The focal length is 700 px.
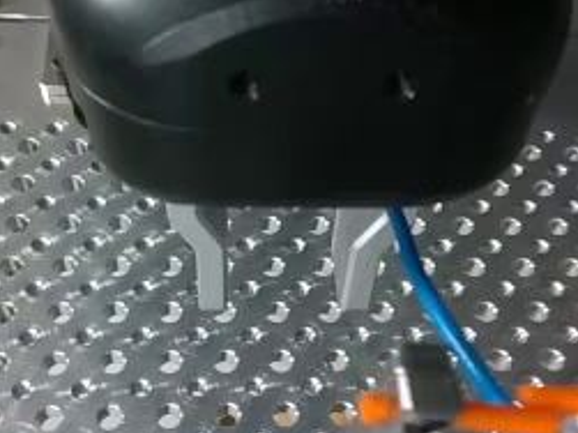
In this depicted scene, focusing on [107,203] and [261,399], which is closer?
[261,399]

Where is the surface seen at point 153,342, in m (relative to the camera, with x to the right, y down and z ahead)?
(-0.049, 0.045, 0.247)

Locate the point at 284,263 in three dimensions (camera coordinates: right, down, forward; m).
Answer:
(-0.002, 0.019, 0.274)

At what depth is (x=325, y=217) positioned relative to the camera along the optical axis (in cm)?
29.1

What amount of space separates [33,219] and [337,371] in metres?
0.132

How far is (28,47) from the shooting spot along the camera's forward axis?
1.070 feet

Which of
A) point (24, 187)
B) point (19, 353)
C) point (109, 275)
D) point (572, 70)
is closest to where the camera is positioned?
point (19, 353)

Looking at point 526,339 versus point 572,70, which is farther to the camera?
point 572,70

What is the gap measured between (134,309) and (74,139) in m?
0.088

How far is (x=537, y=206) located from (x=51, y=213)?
202mm

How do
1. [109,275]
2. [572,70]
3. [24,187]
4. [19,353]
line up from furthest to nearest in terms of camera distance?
[572,70], [24,187], [109,275], [19,353]

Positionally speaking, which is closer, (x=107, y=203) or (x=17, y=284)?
(x=17, y=284)

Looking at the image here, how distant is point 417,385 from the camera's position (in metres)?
0.069

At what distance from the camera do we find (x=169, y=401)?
23.5 cm

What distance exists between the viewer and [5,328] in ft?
0.796

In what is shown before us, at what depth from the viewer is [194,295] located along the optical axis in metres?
0.259

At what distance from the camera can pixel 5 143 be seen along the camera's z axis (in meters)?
0.291

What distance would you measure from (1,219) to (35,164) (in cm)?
3.0

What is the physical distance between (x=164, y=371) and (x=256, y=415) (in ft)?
0.117

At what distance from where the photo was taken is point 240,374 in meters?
0.244

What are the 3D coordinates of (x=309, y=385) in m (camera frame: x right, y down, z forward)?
(0.007, 0.060, 0.246)

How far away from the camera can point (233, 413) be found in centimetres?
23.7

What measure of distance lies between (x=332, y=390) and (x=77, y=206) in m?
0.124
